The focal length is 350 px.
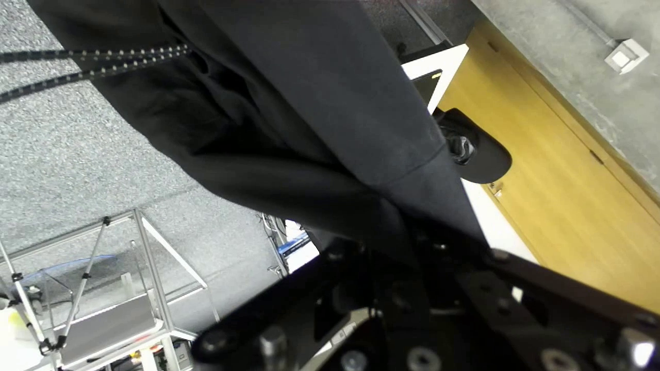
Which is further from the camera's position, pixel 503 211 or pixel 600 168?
pixel 503 211

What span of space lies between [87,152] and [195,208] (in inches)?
44.40

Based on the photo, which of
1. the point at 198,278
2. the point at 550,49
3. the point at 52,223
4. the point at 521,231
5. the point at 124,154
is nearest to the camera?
the point at 550,49

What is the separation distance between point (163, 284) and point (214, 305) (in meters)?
1.612

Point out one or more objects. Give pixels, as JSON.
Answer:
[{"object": "white-flecked drawcord", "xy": [141, 60]}]

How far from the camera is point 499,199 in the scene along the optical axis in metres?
2.876

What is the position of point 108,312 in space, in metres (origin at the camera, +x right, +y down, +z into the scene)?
(-1.644, 0.969, 2.679)

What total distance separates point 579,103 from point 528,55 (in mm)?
333

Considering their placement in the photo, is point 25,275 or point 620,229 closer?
point 620,229

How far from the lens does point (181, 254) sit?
11.636 feet

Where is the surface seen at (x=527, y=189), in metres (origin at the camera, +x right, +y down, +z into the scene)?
(1.484, 0.032, 2.587)

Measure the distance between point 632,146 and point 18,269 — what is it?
3.611m

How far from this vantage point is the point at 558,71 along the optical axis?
5.282ft

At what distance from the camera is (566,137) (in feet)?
7.163

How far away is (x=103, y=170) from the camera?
2041mm

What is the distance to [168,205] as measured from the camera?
8.787ft

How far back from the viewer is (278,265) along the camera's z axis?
224.47 inches

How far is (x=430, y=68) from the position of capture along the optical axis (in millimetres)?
1285
